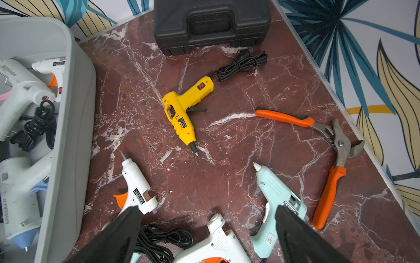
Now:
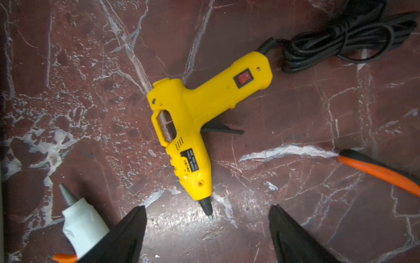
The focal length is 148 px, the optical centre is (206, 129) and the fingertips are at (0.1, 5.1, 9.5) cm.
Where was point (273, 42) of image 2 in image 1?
[212, 72]
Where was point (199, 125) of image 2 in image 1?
[185, 108]
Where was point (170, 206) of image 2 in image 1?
[176, 158]
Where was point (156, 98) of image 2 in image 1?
[166, 99]
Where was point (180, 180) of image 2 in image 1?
[178, 135]
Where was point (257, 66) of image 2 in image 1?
[206, 80]
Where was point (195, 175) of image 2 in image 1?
[185, 129]
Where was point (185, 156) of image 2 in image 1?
[180, 121]
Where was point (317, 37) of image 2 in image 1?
[228, 66]
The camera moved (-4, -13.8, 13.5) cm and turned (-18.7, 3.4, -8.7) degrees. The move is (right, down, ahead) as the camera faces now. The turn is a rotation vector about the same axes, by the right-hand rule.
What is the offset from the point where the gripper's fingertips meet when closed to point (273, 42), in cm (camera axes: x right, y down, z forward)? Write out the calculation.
Same point in image 1: (212, 72)
Lens distortion: small
With the camera's turn undone = (212, 72) rotated by (18.7, -3.4, 8.7) degrees = (218, 8)
Shift in x = 218 - 273 = -55 px
Pixels from centre = 218 - 206 = 12 px
Depth = (focal length * move right - pixels from centre * move ahead) / shift = (148 * (-4) - 12 * 13.5) / (-55) = (-592 - 162) / (-55) = -754 / (-55) = 13.7 cm
Right of the camera: about 6.2 cm
Down from the camera: about -7.5 cm
Offset = (right, down, depth) - fingertips = (6.2, -7.5, 13.7) - (0.1, 5.1, 9.5) = (6.1, -12.6, 4.2) cm
Is that point where the fingertips would close? no
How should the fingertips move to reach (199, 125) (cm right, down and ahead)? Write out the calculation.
Same point in image 1: (185, 108)
Lens distortion: small
With the camera's turn undone = (185, 108) rotated by (18.7, -3.4, 8.7) degrees = (181, 50)
Shift in y = 50 - 125 = -75 px
Pixels from centre = 50 - 129 = -79 px
Depth = (focal length * move down - pixels from centre * move ahead) / shift = (148 * (-13.8) - (-79) * 13.5) / (-75) = (-2042.4 - (-1066.5)) / (-75) = -975.9 / (-75) = 13.0 cm
Right of the camera = (x - centre x) * depth / focal length = (199 - 206) * 13.0 / 148 = -0.6 cm
Down from the camera = (y - centre y) * depth / focal length = (125 - 129) * 13.0 / 148 = -0.4 cm
Offset = (right, down, depth) - fingertips = (-0.6, -0.4, 13.0) - (0.1, 5.1, 9.5) = (-0.7, -5.5, 3.5) cm
Is that point where the fingertips would close? no
